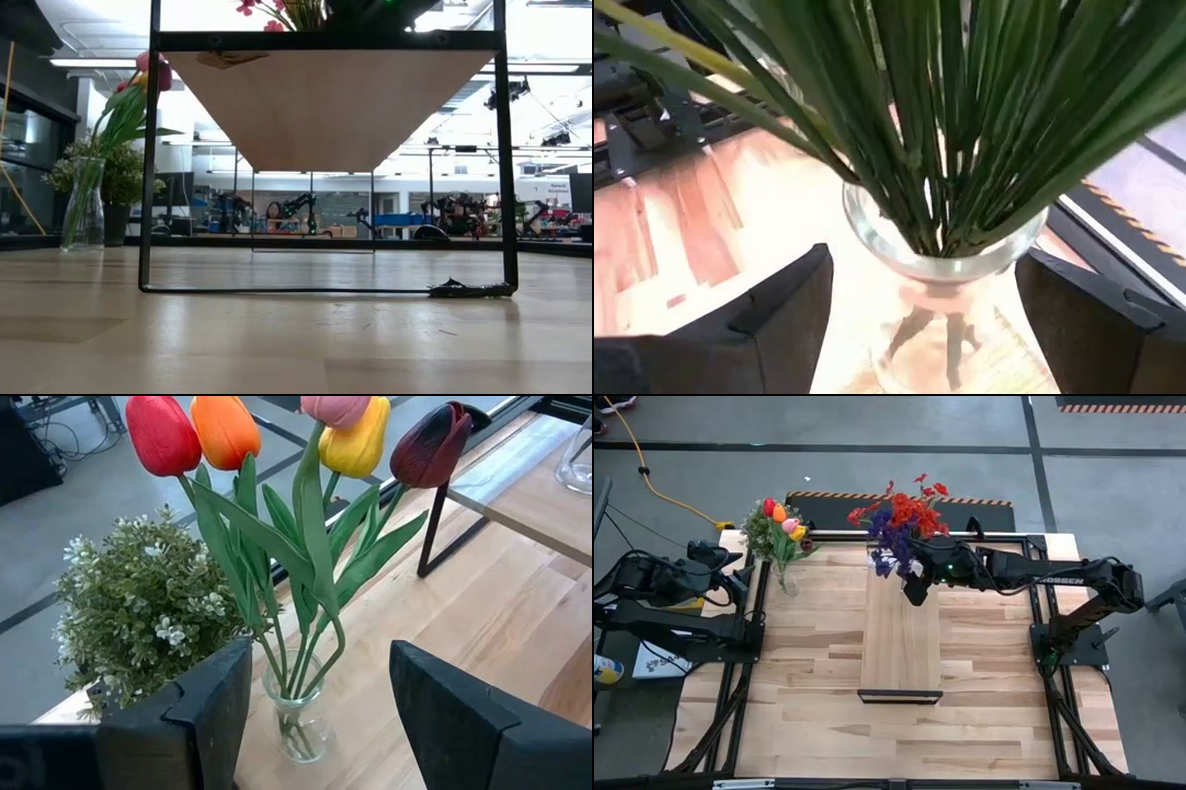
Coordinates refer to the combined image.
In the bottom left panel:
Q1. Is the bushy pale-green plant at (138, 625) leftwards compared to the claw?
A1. Yes

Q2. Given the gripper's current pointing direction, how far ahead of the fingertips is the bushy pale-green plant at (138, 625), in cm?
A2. Approx. 13.5 cm

